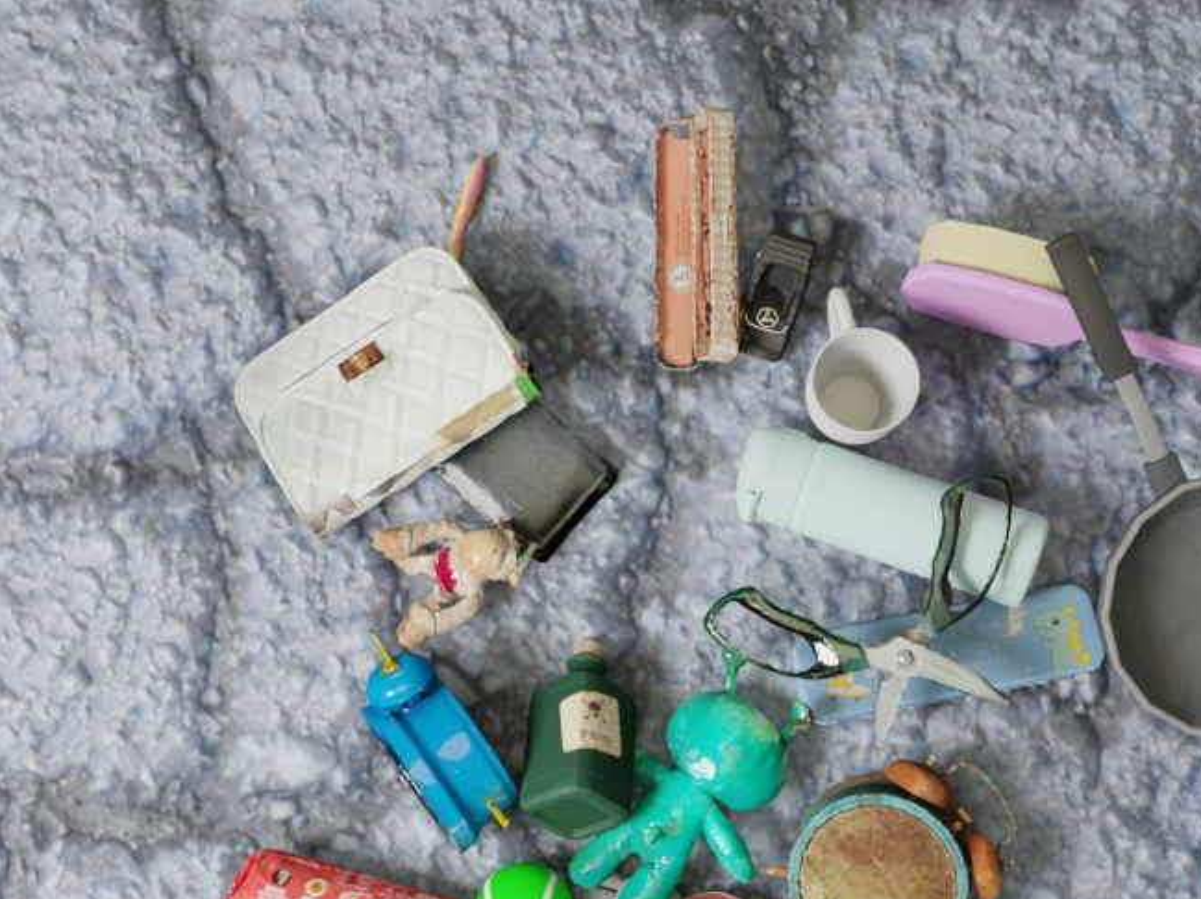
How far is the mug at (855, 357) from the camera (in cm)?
116.2
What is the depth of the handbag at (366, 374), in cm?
118.2
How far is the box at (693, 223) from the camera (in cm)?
120.8
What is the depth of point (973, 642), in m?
1.14
